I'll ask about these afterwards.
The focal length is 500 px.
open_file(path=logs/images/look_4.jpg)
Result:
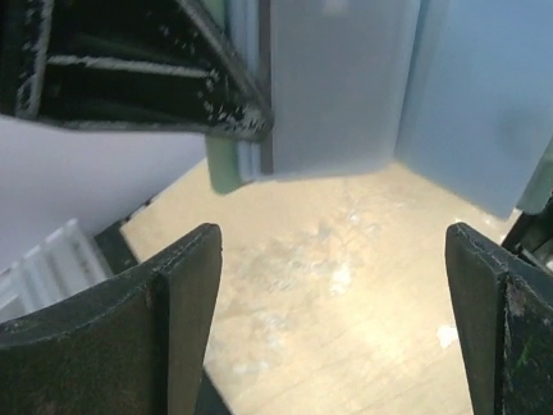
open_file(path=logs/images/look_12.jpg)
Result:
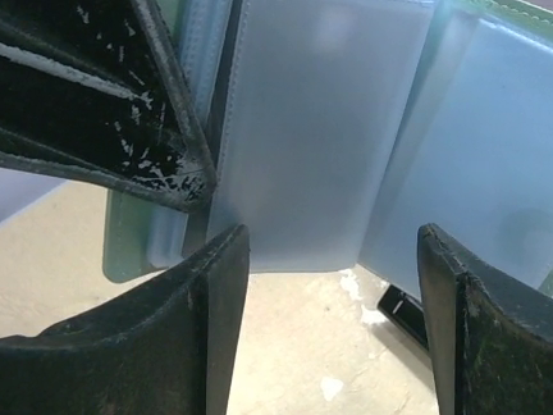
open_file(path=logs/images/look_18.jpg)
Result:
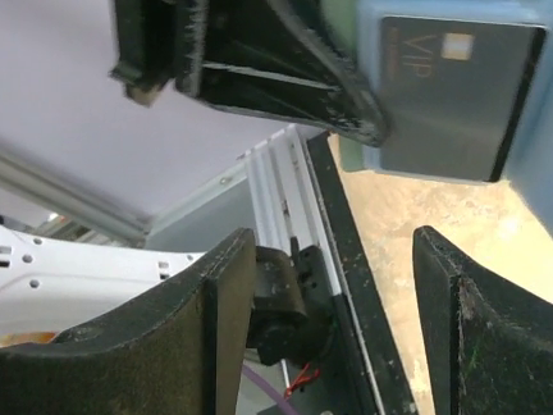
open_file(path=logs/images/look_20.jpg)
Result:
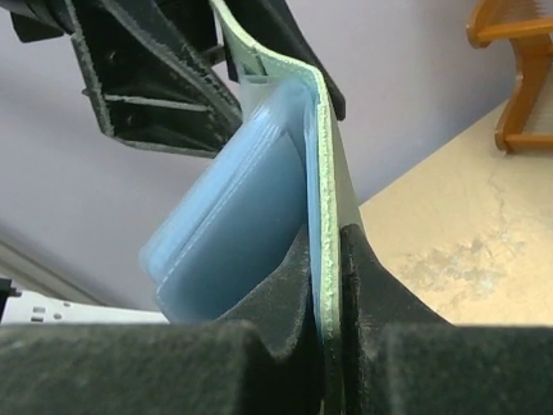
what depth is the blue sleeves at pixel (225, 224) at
4.6 in
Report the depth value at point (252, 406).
1.6 in
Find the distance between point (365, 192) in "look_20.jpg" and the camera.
30.2 in
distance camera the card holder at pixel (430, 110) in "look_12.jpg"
5.5 in
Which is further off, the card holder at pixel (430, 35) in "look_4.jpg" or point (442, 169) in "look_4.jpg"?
point (442, 169) in "look_4.jpg"
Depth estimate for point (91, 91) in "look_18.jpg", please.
23.7 in
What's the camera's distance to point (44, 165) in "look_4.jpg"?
21.8 in
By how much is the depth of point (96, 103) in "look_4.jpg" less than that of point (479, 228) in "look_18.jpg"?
12.6 in
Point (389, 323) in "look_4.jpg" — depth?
17.1 in
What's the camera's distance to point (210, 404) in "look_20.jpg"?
1.3 in
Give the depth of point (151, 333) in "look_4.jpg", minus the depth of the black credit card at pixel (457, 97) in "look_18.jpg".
-3.0 in
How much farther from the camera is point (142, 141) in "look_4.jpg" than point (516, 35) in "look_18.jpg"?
17.9 in
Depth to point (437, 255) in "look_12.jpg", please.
4.5 in
